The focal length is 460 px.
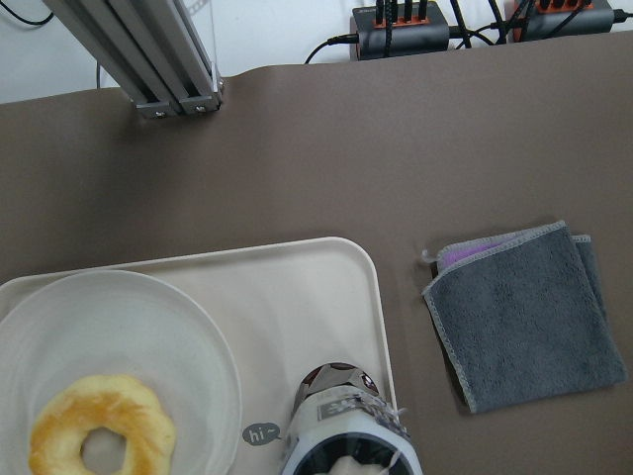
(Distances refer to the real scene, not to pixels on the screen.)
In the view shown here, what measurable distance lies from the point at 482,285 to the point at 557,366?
0.081 metres

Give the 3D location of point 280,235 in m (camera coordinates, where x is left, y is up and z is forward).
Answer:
(0.030, 0.001, 0.371)

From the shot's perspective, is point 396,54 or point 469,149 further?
point 396,54

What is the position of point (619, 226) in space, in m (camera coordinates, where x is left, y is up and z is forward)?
(-0.246, 0.008, 0.371)

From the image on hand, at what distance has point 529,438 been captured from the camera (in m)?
0.348

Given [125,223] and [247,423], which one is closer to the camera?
[247,423]

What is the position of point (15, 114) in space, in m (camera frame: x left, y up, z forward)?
(0.258, 0.104, 0.388)

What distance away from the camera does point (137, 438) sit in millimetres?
317

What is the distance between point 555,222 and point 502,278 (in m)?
0.068

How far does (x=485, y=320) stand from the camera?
0.352 meters

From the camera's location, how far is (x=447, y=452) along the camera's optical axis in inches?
13.65

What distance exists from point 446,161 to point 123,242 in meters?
0.273

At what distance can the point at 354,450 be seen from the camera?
0.202 metres

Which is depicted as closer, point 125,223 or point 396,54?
point 125,223

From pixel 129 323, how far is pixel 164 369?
46mm

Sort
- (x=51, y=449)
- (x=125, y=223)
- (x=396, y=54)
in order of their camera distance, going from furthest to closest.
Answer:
(x=396, y=54) > (x=125, y=223) > (x=51, y=449)

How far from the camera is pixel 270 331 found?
35.8 cm

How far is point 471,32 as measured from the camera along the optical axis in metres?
0.444

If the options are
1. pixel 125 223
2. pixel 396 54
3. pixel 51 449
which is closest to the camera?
pixel 51 449

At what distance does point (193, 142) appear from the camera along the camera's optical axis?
383mm

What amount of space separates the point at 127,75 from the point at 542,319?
1.165 feet

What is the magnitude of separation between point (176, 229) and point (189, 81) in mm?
115

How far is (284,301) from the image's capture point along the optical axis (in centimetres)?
36.2
